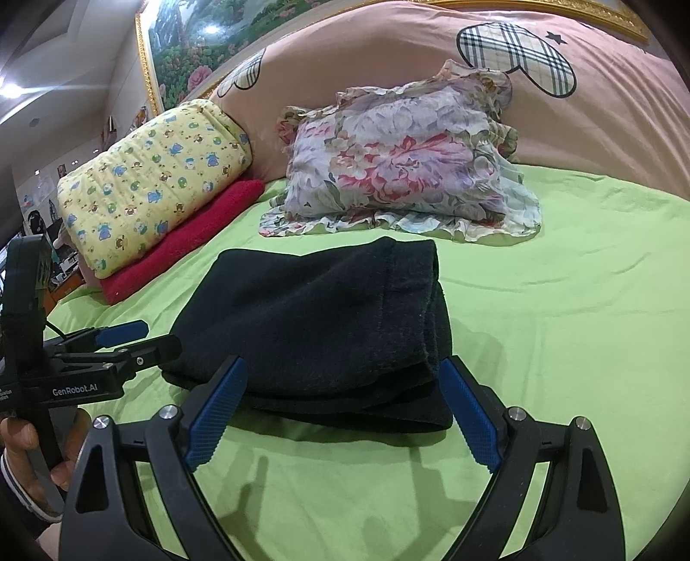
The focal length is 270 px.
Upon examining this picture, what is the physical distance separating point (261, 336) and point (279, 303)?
0.028 m

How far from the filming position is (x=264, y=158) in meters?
0.595

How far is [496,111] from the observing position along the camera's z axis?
0.294m

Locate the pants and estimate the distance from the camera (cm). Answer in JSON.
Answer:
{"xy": [319, 319], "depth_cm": 16.7}

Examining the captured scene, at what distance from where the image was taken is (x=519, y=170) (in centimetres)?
31.6

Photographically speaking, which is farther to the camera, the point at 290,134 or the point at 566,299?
the point at 290,134

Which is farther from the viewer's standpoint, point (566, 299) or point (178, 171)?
point (178, 171)

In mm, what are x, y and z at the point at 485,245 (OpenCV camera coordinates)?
(168, -46, 278)

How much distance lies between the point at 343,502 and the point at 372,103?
480mm

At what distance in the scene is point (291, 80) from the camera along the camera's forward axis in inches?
16.48

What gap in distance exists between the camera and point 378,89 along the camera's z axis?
33.9 centimetres

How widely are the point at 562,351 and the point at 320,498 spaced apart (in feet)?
0.664

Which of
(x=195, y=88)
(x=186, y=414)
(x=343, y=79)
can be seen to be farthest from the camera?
(x=195, y=88)

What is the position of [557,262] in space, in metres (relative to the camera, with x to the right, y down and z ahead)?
(0.232, -0.023, 0.215)

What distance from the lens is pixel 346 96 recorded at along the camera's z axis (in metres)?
0.368

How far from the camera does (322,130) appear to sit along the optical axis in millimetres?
412

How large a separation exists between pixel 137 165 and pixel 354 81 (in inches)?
19.91

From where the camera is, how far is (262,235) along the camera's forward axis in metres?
0.457
